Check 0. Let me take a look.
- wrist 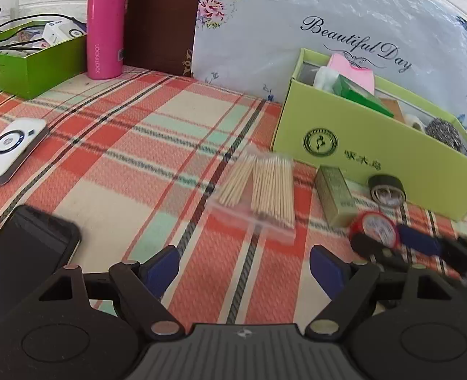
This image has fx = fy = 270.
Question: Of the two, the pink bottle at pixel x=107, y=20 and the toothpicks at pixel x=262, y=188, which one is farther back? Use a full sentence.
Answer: Between the pink bottle at pixel x=107, y=20 and the toothpicks at pixel x=262, y=188, the greater distance from the camera belongs to the pink bottle.

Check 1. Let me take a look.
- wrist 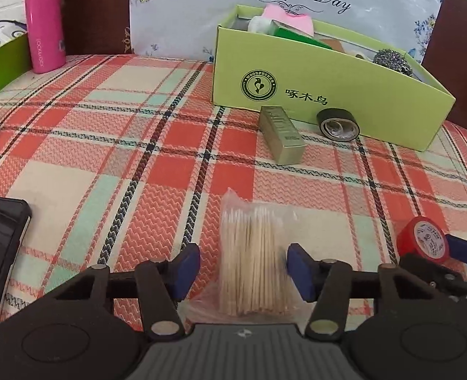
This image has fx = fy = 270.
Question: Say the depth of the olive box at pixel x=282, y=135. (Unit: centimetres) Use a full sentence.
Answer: The camera is separated from the olive box at pixel x=282, y=135 by 22.4 cm.

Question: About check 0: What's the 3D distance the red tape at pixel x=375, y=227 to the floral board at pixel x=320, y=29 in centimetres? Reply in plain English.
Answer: Straight-line distance, the red tape at pixel x=375, y=227 to the floral board at pixel x=320, y=29: 28.0 cm.

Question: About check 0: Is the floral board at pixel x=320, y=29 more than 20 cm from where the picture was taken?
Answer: Yes.

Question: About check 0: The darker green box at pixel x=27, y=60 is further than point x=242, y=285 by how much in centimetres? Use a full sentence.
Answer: The darker green box at pixel x=27, y=60 is farther from the camera than point x=242, y=285 by 7.8 cm.

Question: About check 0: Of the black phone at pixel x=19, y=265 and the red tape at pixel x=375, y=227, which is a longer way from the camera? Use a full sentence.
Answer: Of the black phone at pixel x=19, y=265 and the red tape at pixel x=375, y=227, the camera is farther from the red tape.

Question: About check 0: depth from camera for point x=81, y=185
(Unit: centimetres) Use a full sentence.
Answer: Point x=81, y=185 is at a depth of 21.6 cm.

